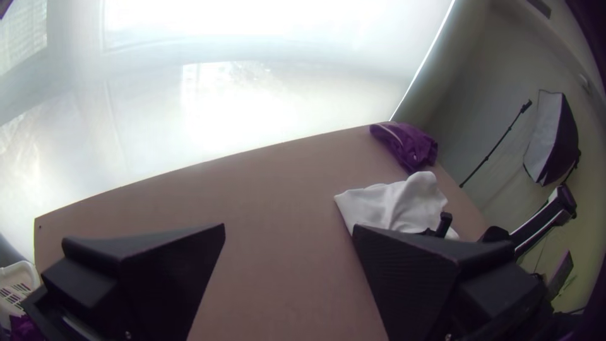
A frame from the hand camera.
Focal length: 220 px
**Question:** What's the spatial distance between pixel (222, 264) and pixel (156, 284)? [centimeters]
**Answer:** 27.4

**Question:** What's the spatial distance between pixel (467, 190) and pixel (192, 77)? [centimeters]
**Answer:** 204.8

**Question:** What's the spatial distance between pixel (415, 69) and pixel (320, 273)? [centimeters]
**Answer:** 109.8

